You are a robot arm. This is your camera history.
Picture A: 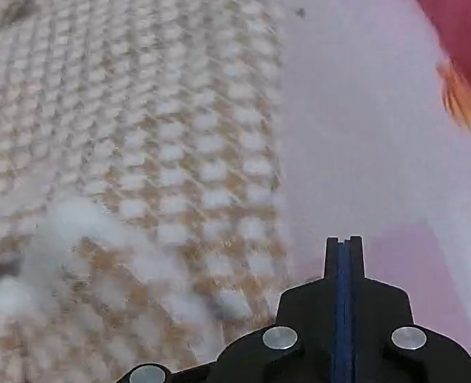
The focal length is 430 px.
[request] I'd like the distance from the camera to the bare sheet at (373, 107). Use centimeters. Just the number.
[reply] 18
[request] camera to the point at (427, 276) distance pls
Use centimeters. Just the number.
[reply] 14
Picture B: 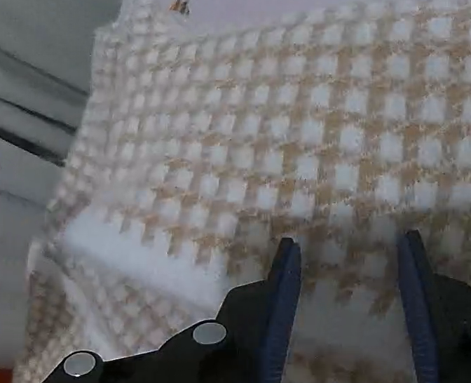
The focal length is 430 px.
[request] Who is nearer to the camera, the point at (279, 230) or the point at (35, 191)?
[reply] point at (279, 230)
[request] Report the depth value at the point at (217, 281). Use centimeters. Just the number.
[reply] 16
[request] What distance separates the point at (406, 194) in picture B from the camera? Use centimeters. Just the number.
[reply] 12
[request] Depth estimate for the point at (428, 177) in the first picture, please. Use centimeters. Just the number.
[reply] 16
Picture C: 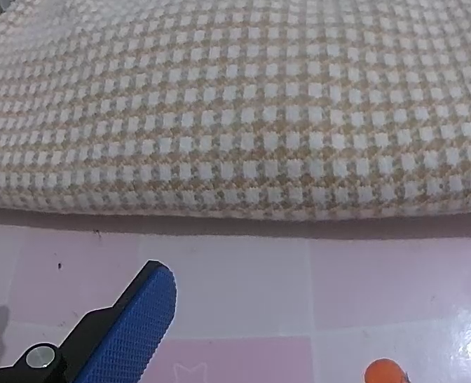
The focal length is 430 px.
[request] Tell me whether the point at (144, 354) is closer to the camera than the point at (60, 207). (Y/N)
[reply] Y
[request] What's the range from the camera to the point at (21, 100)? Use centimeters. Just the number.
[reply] 26
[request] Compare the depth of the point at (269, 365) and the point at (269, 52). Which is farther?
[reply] point at (269, 52)
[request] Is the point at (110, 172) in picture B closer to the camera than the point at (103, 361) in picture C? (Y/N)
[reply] N
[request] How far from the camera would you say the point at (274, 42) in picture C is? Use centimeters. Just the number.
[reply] 22
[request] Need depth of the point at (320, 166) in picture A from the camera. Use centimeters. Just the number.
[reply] 17
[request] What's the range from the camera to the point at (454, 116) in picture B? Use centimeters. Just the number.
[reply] 11
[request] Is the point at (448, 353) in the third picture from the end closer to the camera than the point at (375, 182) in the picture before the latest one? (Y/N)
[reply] Y
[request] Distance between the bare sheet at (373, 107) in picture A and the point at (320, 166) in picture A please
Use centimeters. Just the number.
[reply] 4
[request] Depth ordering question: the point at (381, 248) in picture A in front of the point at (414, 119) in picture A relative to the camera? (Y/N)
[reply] Y
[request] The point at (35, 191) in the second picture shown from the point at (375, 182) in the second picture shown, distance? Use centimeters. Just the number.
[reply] 115
